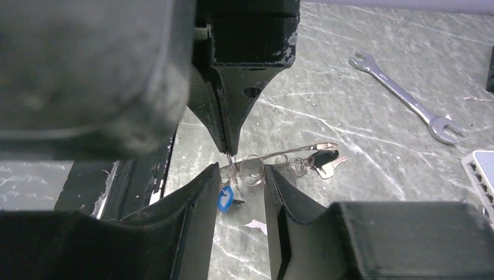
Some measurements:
Q1. If the black-tagged key at (323,158) tows the blue tag at (225,198) behind it, which way is the pair heading in the image, right or left?
A1. right

Q2. To separate the black-tagged key at (323,158) from the gripper, is it good advice to move the black-tagged key at (323,158) toward the camera image's left?
A2. no

